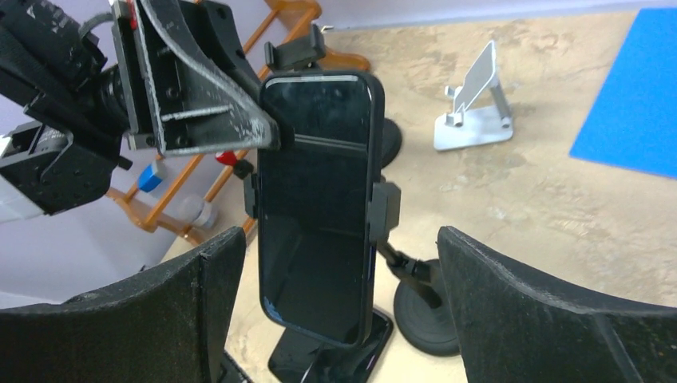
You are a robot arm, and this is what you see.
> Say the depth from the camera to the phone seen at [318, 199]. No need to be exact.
It's 19 centimeters away.
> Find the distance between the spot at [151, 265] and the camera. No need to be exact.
That's 79 centimeters.
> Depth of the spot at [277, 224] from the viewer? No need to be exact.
Somewhere near 20 centimeters.
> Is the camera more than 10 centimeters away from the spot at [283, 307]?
Yep.
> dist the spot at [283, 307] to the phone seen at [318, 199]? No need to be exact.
7 centimeters or so.
